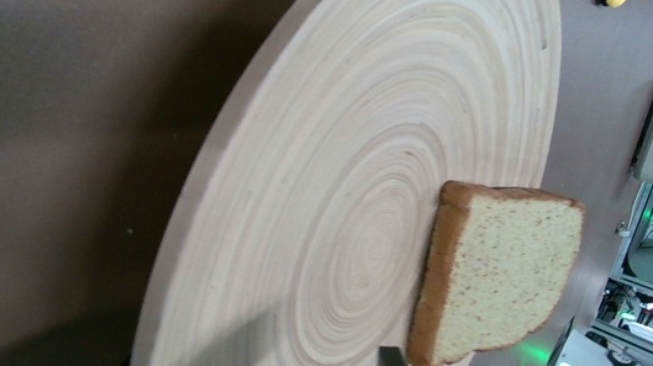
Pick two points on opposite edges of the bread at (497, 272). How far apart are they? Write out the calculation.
True size ≈ 10.4 cm
Opposite edges: (481, 348), (517, 187)
Size in the image = sqrt((517 - 481)^2 + (348 - 187)^2) = 165 px
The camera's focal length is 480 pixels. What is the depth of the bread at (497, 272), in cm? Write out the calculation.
Distance from the camera = focal length * true size / size in the image = 480 * 10.4 / 165 = 30.3 cm
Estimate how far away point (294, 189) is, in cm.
15.9
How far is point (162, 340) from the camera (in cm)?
10.5
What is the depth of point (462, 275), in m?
0.271
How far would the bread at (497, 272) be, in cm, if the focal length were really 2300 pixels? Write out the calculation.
Distance from the camera = focal length * true size / size in the image = 2300 * 10.4 / 165 = 145.0 cm
